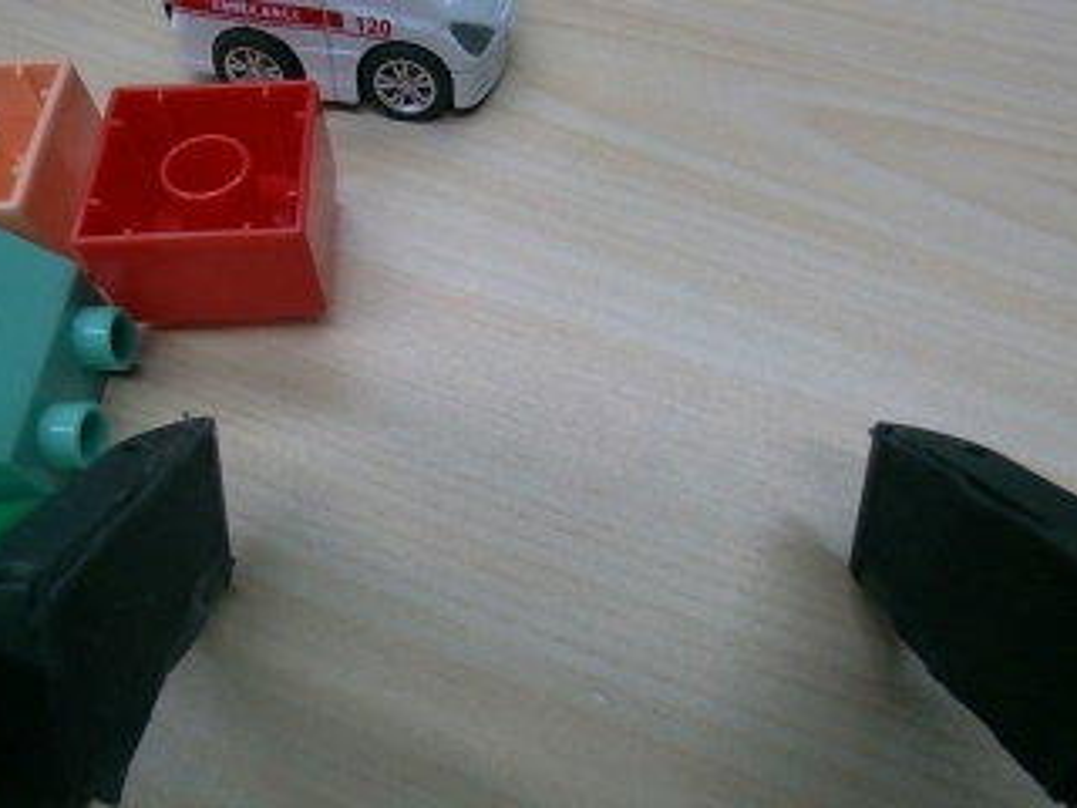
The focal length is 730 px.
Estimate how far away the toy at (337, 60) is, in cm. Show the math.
Actual span ≈ 6.0 cm
Edge pixels: (186, 60), (503, 60)
Apparent span = 503 - 186 = 317 px
Depth = focal length × actual span / apparent span = 730 × 6.0 / 317 = 13.8 cm
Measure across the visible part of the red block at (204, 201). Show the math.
Actual span ≈ 3.6 cm
Edge pixels: (201, 85), (208, 320)
Apparent span = √((208 - 201)² + (320 - 85)²) = 235 px
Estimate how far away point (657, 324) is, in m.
0.119
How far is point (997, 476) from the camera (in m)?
0.071
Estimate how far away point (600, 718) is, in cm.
9.1
